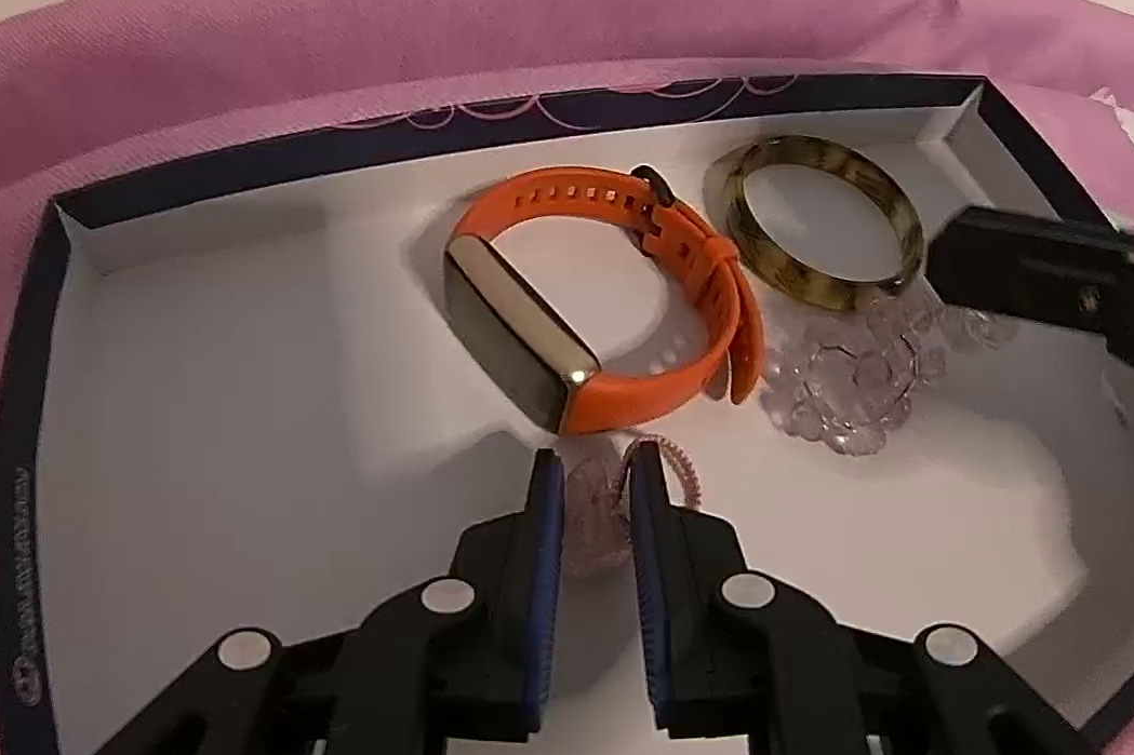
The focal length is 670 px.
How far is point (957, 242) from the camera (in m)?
0.127
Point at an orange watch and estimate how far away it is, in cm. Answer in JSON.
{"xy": [545, 367], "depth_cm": 12.3}
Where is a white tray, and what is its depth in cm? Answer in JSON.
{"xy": [245, 421], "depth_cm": 12.7}
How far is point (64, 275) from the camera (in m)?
0.124
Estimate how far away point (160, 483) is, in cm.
11.6
